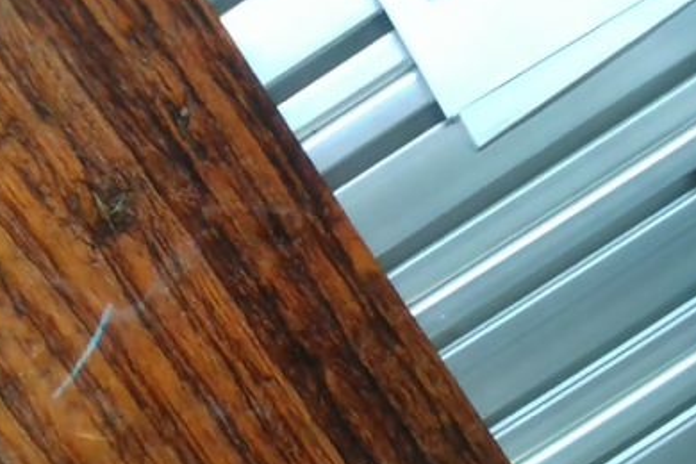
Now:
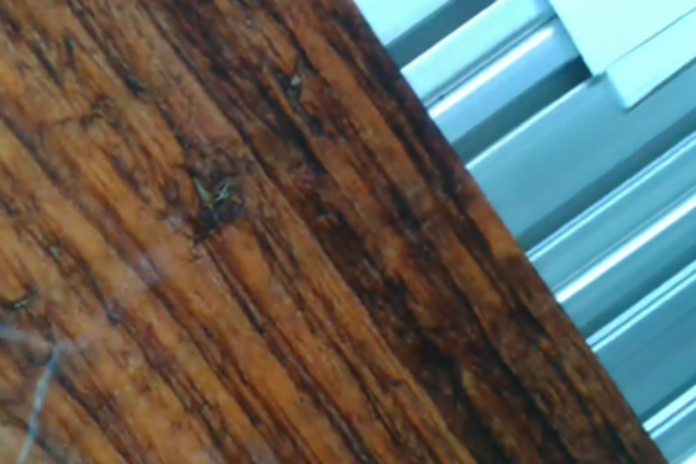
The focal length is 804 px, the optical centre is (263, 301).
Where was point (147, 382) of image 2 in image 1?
[48, 367]
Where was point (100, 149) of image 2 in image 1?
[11, 163]
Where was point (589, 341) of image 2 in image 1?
[440, 351]
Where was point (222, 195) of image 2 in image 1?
[117, 208]
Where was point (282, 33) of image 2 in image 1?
[173, 70]
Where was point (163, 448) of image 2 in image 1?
[60, 424]
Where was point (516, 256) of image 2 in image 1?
[376, 272]
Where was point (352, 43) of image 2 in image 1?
[235, 82]
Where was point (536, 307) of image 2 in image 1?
[392, 318]
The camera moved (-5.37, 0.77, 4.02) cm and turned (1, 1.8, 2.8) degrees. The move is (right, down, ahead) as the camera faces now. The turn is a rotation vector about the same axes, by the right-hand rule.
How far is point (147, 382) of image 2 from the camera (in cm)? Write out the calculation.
Same point in image 1: (48, 367)
Lens distortion: small
Corrected for the turn = (48, 367) rotated by (-1, -1.8, -2.8) degrees = (24, 393)
Disparity in x = 24 − 147 = -123 px
Pixels from centre = 24 − 263 = -239 px
Depth = (focal length × move right − pixels from centre × move ahead) / disparity = (804 × (-5.37) − (-239) × 4.02) / (-123) = (-4317.48 − (-960.78)) / (-123) = -3356.7 / (-123) = 27.3 cm
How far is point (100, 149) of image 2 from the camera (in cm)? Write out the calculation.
Same point in image 1: (11, 163)
Lens distortion: small
Corrected for the turn = (11, 163) rotated by (-1, -1.8, -2.8) degrees = (-22, 189)
Disparity in x = -22 − 100 = -122 px
Pixels from centre = -22 − 263 = -285 px
Depth = (focal length × move right − pixels from centre × move ahead) / disparity = (804 × (-5.37) − (-285) × 4.02) / (-122) = (-4317.48 − (-1145.7)) / (-122) = -3171.78 / (-122) = 26.0 cm
